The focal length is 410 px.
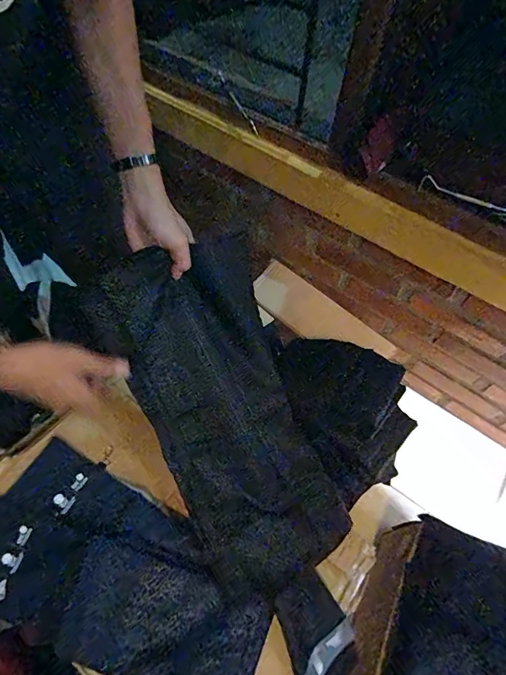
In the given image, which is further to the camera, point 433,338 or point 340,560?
point 433,338

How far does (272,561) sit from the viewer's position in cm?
55.4

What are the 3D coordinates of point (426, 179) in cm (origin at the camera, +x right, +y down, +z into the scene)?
(30.9, -28.1, 72.6)

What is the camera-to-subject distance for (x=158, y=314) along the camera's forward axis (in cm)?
52.5

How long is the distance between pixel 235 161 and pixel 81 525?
2.501 feet

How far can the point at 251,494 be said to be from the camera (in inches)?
22.56

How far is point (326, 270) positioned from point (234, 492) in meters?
0.634

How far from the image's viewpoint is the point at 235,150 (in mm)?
889

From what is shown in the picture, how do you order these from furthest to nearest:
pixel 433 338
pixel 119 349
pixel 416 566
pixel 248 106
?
pixel 433 338 → pixel 248 106 → pixel 416 566 → pixel 119 349

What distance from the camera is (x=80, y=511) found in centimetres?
62.1

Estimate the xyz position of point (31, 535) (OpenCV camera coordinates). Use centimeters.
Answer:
(-32.9, 29.3, 60.6)

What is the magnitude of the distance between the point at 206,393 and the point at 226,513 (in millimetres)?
166

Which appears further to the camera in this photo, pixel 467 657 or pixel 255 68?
pixel 255 68

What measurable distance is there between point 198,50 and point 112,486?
841 mm

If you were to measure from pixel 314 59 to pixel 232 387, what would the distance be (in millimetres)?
579

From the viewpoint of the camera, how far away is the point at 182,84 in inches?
34.23

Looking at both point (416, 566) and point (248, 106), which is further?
point (248, 106)

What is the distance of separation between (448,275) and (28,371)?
71.8 centimetres

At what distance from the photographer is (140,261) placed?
502 mm

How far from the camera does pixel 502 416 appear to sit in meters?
0.973

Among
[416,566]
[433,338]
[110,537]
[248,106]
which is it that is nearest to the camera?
[110,537]

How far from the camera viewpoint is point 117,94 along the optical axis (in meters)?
0.426

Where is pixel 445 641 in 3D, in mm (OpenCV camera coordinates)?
(304, 481, 647)
